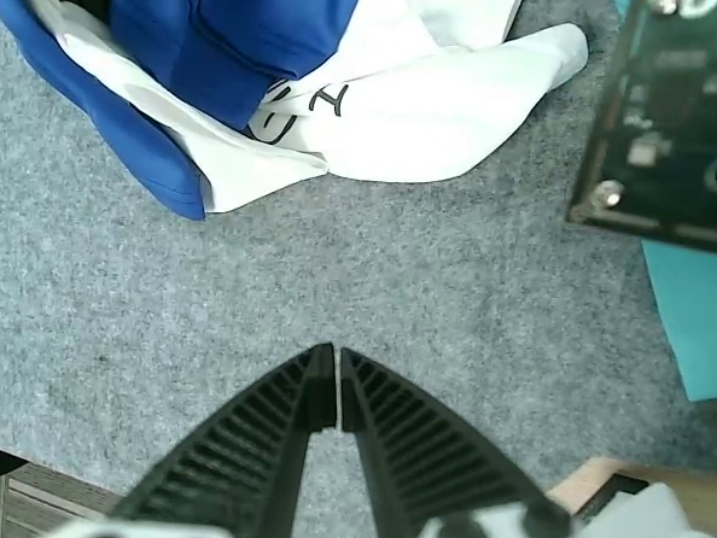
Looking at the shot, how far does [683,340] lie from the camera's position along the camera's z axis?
21.7 centimetres

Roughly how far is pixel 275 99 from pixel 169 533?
21.4 cm

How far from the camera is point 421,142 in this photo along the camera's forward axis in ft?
0.740

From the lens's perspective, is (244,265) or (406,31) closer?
(406,31)

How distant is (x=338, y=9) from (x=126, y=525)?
0.235 metres

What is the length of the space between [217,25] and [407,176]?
0.111m

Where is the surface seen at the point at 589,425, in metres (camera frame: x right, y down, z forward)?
(0.099, 0.067, 0.233)

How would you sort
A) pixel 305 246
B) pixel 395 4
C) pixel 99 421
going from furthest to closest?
pixel 99 421, pixel 305 246, pixel 395 4

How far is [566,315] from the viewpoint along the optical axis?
0.775 feet

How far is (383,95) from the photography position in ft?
0.730

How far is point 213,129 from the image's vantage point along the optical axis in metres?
0.211

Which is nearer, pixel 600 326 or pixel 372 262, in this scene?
pixel 600 326

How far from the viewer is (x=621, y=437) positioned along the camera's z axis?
22.9cm

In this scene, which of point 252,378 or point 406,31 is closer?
point 406,31

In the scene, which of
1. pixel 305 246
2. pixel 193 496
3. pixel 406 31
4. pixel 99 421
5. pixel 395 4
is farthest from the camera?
pixel 99 421

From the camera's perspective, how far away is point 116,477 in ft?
1.070

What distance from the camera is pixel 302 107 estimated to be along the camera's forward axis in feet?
0.813

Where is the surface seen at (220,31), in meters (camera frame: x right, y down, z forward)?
(-0.064, -0.110, 0.253)

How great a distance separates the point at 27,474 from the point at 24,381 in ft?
3.334

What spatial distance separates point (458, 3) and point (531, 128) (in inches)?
2.51

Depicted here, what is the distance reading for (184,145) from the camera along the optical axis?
255 millimetres

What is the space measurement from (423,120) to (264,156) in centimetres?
7.2

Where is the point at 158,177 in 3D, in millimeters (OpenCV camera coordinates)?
(-99, -45, 271)
